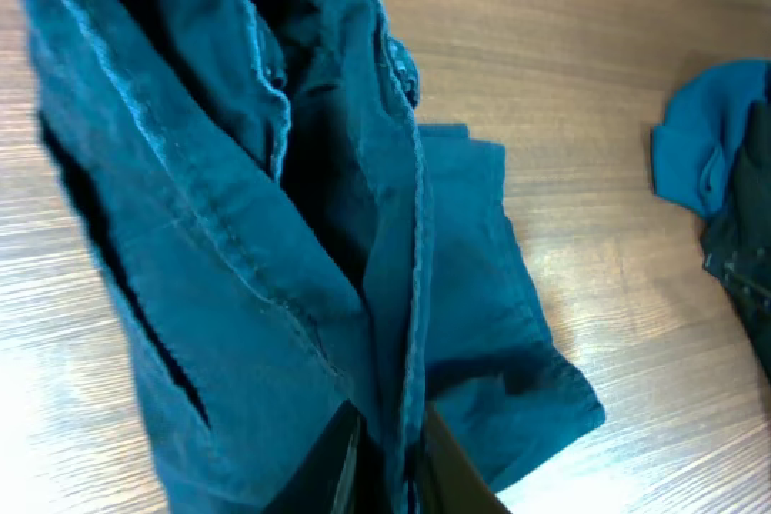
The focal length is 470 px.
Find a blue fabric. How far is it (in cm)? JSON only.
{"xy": [697, 140], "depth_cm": 50.6}
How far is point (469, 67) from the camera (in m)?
0.408
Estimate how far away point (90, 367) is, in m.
0.253
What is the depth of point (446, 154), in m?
0.365
